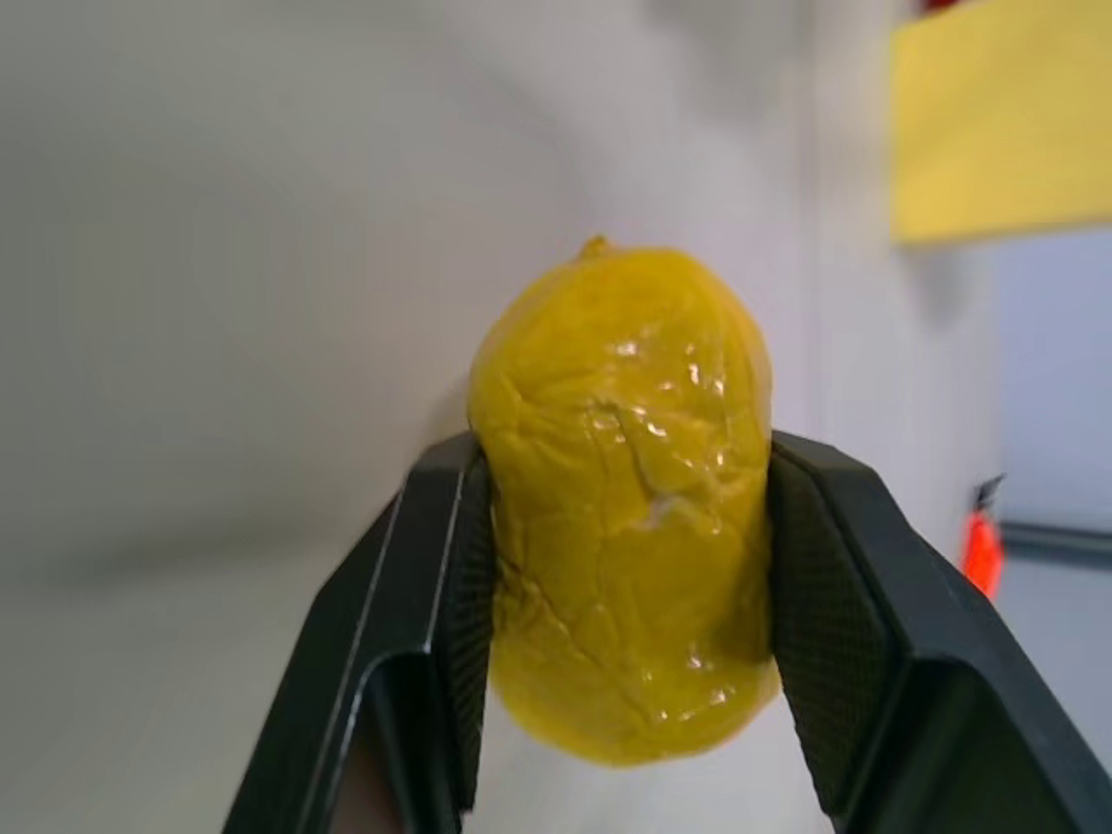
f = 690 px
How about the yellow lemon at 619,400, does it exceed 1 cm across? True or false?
true
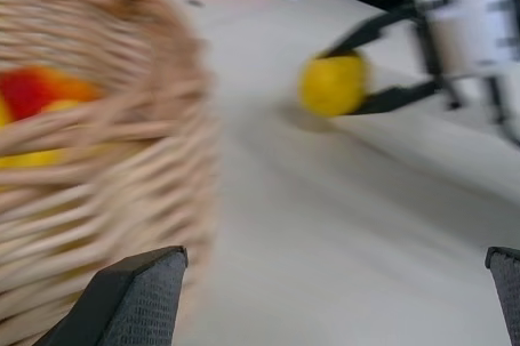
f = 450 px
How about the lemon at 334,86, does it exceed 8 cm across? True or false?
false
